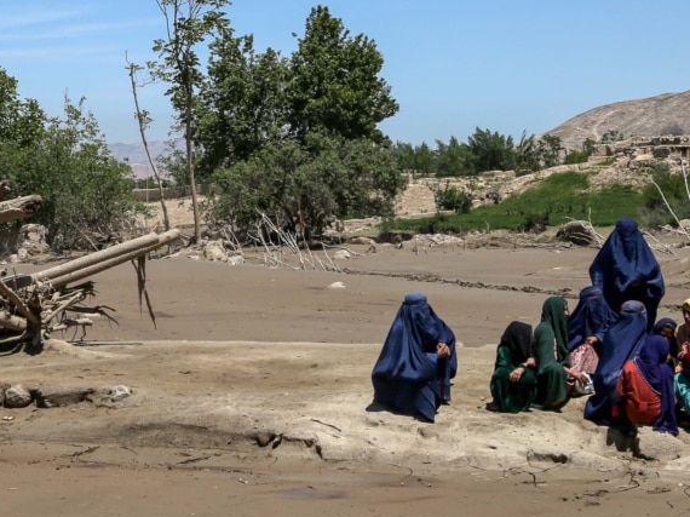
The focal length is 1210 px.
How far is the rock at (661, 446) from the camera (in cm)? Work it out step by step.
Edges: (635, 437), (685, 452)
Physical size ~ 33.8 cm
Apparent size = sqrt((685 - 635)**2 + (452 - 437)**2) = 52 px
Distance from the camera = focal length * physical size / apparent size = 1210 * 33.8 / 52 = 786.5 cm
